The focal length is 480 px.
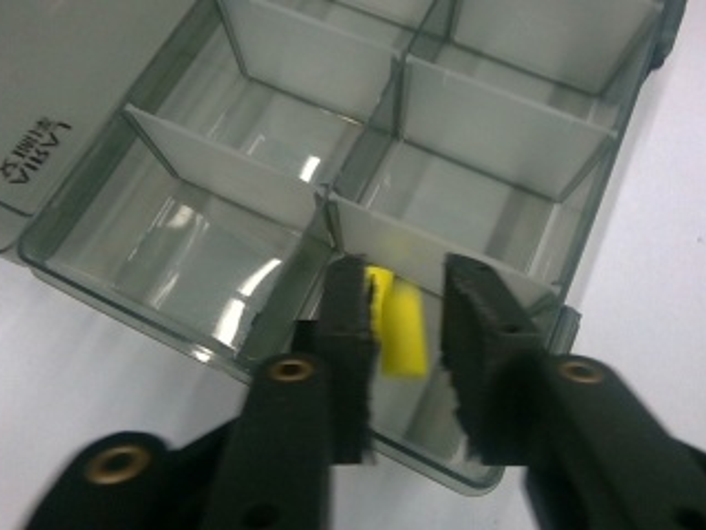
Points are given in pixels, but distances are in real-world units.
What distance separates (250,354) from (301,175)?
0.249ft

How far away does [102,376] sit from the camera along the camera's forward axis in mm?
155

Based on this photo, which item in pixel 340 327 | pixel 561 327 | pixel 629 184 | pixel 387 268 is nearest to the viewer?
pixel 340 327

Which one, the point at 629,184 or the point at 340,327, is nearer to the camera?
the point at 340,327

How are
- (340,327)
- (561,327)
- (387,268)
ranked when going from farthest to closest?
(387,268) > (561,327) > (340,327)

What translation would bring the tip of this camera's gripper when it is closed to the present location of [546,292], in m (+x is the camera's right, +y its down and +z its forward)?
(0.035, -0.001, 0.004)

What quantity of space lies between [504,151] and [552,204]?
0.096 feet

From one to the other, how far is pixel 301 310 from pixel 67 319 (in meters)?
0.080

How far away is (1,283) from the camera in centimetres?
16.5

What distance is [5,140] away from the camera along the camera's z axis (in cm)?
17.8

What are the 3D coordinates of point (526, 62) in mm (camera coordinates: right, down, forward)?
(66, -77, 180)

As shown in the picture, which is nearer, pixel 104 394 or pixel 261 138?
pixel 104 394

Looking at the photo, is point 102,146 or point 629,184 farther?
point 629,184

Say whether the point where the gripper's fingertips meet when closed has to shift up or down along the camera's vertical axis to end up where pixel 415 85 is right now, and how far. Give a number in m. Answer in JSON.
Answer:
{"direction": "up", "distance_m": 0.062}

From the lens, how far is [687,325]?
15.4 cm

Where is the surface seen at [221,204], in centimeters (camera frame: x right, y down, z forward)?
(-4.6, -2.1, 17.0)

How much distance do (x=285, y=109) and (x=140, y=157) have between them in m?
0.055

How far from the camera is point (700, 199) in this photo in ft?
0.548

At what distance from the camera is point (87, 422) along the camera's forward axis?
15.1 centimetres

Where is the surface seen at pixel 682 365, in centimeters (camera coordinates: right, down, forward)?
(10.6, 3.2, 15.0)

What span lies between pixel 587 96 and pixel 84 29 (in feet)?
0.660

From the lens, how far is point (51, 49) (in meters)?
0.192

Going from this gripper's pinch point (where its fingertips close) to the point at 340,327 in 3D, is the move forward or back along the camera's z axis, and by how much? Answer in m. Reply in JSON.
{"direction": "back", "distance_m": 0.039}

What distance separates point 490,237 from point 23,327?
16.0 cm

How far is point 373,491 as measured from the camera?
14.2 centimetres

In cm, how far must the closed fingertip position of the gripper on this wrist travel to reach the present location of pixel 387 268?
3.7

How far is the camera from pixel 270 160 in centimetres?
17.5
